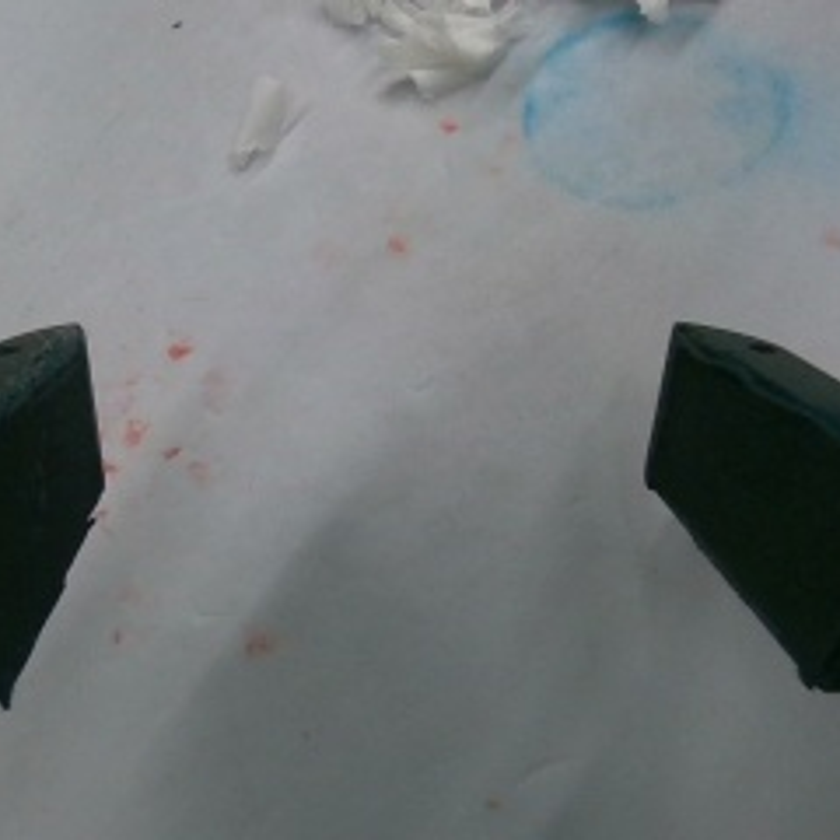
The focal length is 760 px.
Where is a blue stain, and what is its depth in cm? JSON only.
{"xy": [659, 113], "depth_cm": 13.7}
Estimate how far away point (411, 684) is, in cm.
10.8
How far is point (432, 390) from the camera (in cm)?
12.6
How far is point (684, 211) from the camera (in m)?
0.13
